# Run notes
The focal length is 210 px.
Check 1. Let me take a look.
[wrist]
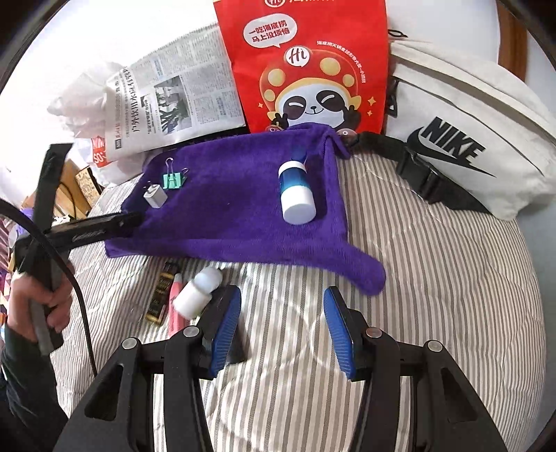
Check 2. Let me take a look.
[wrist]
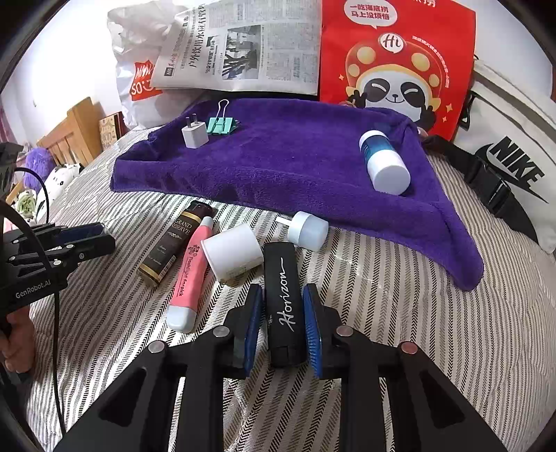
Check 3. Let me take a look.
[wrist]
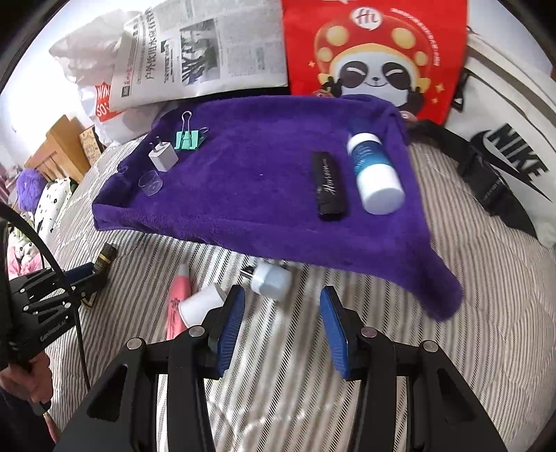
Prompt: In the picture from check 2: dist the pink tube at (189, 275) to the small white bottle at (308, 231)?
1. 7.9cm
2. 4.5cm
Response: 1. 7.9cm

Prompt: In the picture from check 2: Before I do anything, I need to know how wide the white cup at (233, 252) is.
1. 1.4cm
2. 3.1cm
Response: 2. 3.1cm

